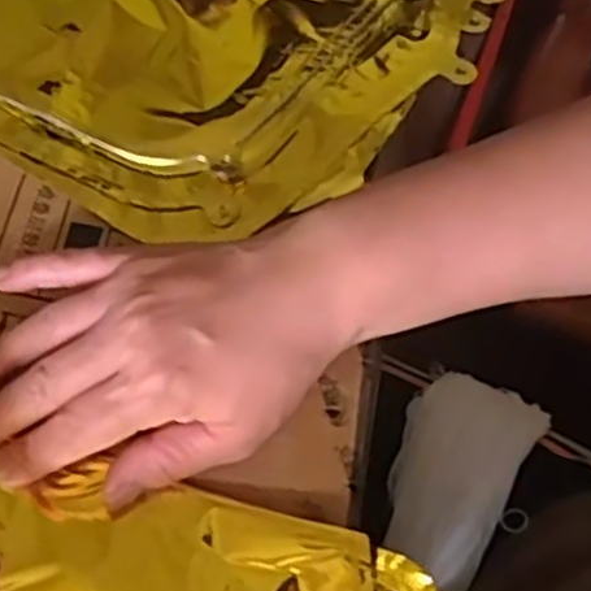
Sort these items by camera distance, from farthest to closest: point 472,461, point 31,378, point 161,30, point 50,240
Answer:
point 472,461, point 161,30, point 50,240, point 31,378

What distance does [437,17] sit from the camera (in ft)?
1.52

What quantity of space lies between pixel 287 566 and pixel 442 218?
14.3 cm

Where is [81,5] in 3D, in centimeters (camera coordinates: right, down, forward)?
(-11.4, -15.5, 43.4)

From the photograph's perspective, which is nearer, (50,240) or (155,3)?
(50,240)

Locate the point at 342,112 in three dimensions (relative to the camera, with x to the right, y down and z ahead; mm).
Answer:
(23, -90, 419)

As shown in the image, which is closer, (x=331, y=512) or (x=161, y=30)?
(x=331, y=512)

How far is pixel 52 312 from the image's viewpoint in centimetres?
33.4

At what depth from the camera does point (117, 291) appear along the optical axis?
33.0 centimetres

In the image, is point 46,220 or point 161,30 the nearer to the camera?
point 46,220

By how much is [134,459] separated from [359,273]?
111 millimetres

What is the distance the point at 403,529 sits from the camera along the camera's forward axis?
538mm

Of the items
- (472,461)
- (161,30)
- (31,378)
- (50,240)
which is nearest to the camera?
(31,378)

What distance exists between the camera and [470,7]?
46.6cm

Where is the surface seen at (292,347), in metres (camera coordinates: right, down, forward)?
(-0.002, 0.019, 0.327)

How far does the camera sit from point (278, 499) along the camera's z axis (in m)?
0.35

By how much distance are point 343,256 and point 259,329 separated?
1.69 inches

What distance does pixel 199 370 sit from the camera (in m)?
0.31

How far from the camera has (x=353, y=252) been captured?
13.07 inches

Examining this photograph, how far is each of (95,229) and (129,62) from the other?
96 millimetres

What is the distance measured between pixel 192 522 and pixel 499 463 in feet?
0.93

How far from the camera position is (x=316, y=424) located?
1.199ft

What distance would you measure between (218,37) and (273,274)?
0.17 metres
